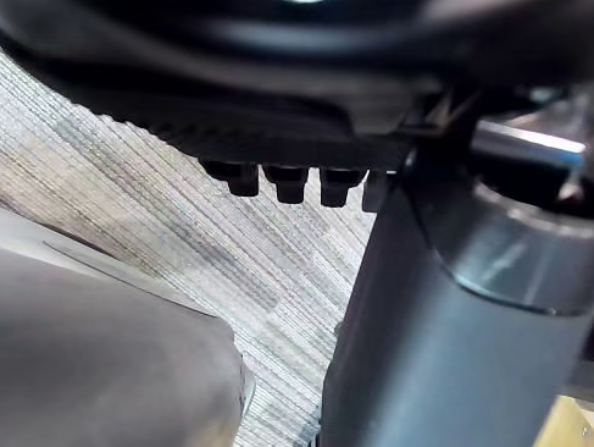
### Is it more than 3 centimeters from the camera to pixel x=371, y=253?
Yes.

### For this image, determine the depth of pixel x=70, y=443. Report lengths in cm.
It's roughly 8.4 centimeters from the lens.

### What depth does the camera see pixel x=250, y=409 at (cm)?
Maybe 47.6 centimeters.

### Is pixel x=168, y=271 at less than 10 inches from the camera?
No.

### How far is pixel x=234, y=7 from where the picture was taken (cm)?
Close to 4.2 centimeters.

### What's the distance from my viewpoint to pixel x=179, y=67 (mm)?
47 millimeters or so.

